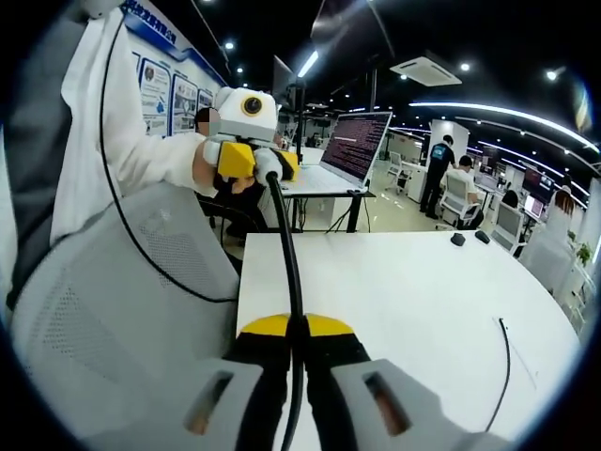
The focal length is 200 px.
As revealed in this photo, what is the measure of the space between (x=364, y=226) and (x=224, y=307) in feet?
7.62

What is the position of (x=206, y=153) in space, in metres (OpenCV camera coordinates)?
(-0.094, -0.074, 0.174)

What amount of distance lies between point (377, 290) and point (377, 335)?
121mm

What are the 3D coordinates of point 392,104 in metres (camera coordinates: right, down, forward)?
(2.614, -3.491, 4.421)

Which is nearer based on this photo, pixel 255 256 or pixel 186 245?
pixel 186 245

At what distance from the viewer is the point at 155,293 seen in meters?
0.19

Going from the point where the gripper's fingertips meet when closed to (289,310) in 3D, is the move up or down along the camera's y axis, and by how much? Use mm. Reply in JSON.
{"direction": "down", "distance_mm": 88}

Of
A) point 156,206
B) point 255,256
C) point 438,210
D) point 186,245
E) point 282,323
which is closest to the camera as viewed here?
point 282,323

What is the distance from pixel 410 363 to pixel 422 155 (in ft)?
19.43

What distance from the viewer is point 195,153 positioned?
24.8cm

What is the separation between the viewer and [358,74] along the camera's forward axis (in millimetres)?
441

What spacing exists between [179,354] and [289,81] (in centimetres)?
169.8

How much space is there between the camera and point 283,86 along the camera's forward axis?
119.1cm

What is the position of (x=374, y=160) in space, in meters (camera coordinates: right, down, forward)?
(0.204, -0.185, 0.499)

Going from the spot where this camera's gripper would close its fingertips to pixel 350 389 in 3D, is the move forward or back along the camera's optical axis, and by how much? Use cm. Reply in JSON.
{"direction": "back", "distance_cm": 8.1}

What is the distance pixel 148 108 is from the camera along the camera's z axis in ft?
4.29

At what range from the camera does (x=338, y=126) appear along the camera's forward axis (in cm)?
72.6

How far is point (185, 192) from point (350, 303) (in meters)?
0.36

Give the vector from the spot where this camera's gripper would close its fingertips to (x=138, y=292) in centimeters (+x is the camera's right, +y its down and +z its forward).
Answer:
(-19.2, 1.4, 3.9)

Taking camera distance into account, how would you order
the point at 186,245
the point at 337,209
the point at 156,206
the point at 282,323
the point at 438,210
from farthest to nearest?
the point at 438,210 > the point at 337,209 > the point at 186,245 > the point at 156,206 > the point at 282,323

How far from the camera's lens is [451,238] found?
0.64m

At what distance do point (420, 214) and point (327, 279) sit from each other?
3406 mm

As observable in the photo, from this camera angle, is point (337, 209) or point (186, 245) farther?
point (337, 209)

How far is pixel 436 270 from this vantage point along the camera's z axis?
18.19 inches

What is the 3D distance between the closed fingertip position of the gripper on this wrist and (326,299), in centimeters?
25.8

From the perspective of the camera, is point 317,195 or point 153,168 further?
point 317,195

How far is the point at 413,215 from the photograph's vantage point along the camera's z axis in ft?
9.80
